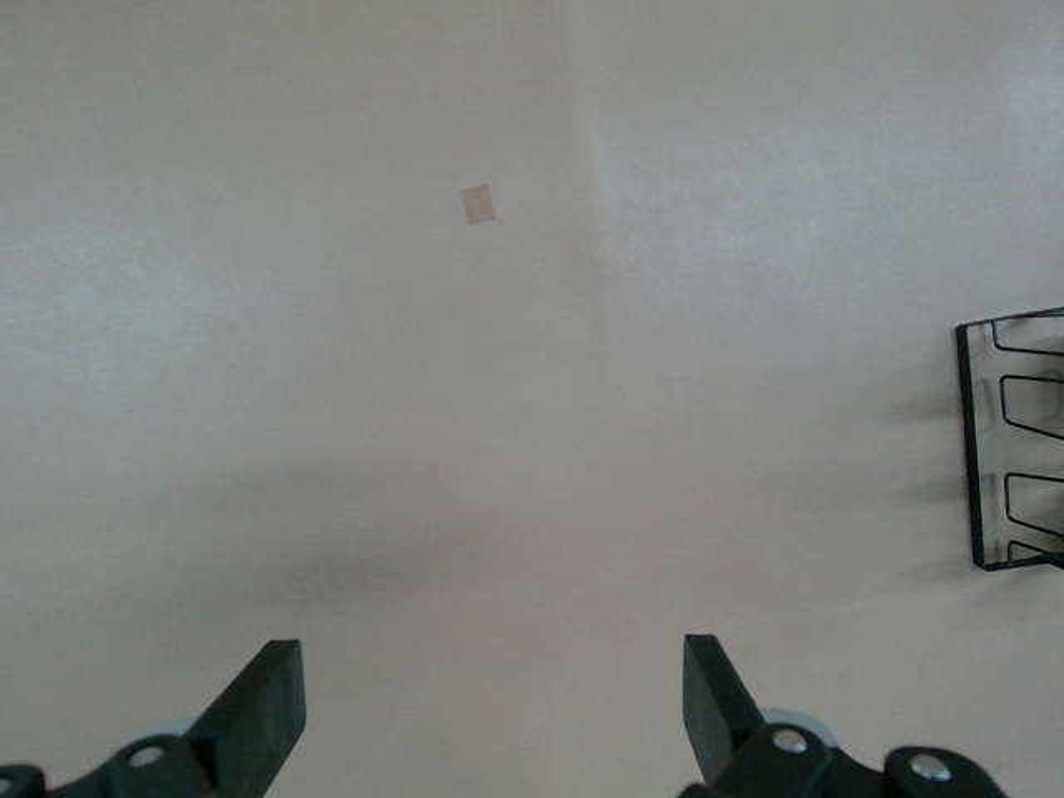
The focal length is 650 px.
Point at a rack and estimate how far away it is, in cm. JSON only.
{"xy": [1009, 356], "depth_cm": 56.6}
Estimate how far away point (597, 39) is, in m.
0.530
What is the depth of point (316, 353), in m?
0.556
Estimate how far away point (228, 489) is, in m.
0.569
